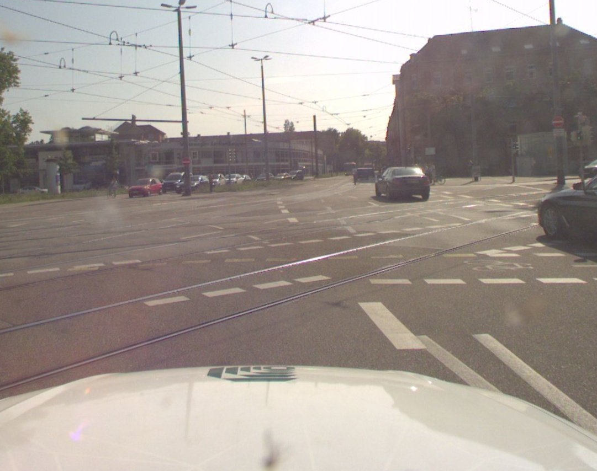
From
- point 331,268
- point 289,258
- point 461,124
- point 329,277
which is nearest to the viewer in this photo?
point 329,277

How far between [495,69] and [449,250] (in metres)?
70.1

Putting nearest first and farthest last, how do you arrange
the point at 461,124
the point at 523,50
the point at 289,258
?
1. the point at 289,258
2. the point at 461,124
3. the point at 523,50

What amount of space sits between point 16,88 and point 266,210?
51.7 metres

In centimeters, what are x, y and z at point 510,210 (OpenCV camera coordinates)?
(612, -79, 1660)

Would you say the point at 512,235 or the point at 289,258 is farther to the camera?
the point at 512,235

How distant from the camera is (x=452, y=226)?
43.1ft

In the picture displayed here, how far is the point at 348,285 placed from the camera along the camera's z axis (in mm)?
6920

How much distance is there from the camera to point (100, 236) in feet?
45.0

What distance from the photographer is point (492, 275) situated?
7.49 metres

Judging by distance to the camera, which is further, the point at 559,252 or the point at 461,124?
the point at 461,124

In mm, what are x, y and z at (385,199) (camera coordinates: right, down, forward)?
(3754, -1702, 24700)

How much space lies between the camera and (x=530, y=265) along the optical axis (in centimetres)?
817

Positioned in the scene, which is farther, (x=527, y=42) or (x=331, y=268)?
(x=527, y=42)

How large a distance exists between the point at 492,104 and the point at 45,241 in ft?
196

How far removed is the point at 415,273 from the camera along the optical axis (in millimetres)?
7599

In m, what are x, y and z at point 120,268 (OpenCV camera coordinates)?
(-3.01, 0.53, 8.80)

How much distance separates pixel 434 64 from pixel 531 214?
62737 mm

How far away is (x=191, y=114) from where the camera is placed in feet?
123

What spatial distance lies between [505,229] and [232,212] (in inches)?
441

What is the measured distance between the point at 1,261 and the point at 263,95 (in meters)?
51.6

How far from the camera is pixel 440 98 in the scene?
73.2 meters

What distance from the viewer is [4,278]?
8001 mm
